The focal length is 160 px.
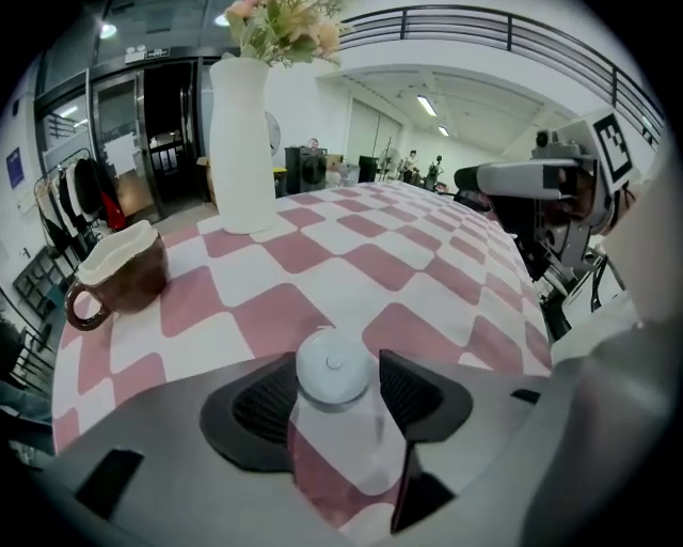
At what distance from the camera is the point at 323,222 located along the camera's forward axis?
10.73 inches

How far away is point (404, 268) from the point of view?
7.83 inches

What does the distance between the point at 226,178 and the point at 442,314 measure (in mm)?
300

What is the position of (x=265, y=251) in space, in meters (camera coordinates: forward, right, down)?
(0.196, -0.092, -0.029)

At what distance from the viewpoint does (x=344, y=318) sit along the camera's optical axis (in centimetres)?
13.8

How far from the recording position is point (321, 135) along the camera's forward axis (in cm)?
270.7

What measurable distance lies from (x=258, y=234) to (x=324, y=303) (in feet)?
0.520

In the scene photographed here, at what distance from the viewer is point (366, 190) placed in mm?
484

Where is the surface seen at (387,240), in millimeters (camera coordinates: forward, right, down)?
(248, 81, -53)

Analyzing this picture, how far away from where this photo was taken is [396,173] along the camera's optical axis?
4.726 m

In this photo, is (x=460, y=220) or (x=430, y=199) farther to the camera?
(x=430, y=199)

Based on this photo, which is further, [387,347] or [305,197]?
[305,197]

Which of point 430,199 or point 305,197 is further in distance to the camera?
point 430,199

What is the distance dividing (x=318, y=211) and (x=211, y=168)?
0.201m

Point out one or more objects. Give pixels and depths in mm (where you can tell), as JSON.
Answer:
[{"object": "tall white vase", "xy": [243, 144], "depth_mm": 153}, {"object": "mug", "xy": [121, 281]}, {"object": "case", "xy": [333, 369], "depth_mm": 87}]

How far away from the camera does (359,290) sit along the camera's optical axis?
164mm

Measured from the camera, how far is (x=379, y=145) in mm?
3995

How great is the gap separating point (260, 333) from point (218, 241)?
0.170 meters
